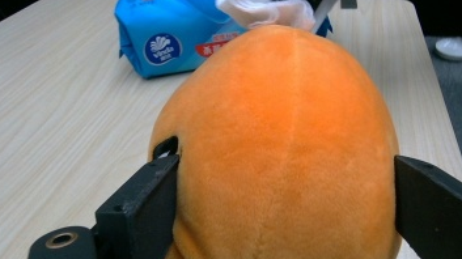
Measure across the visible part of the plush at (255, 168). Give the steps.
Physical size ≈ 6.3 cm
Opposite edges: (179, 171), (393, 165)
Size in pixels = √((393 − 179)² + (171 − 165)²) = 214 px
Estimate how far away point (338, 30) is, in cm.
33.8
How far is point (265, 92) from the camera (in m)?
0.08
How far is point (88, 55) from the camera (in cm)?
34.1
